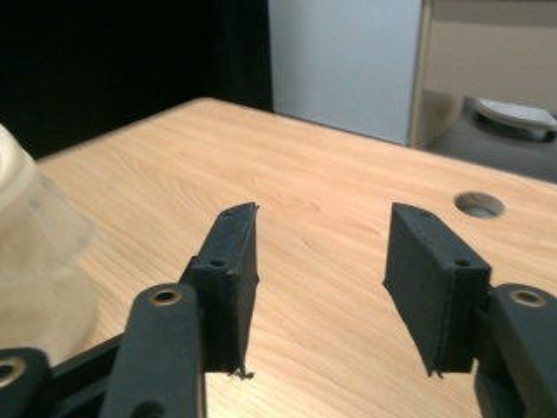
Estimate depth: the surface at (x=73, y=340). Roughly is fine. Around 11 inches.
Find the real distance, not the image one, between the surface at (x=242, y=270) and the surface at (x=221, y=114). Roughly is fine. ~25 inches
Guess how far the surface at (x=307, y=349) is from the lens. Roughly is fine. That's 11 inches.
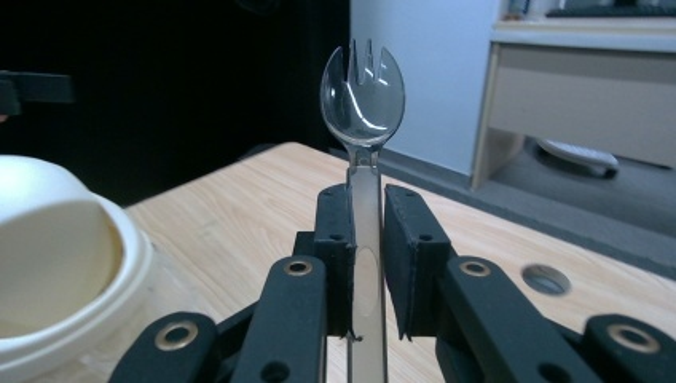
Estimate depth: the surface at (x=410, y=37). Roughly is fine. Around 60 inches.
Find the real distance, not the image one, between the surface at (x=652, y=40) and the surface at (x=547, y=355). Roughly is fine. ~55 inches
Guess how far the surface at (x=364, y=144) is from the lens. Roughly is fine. That's 4 inches.
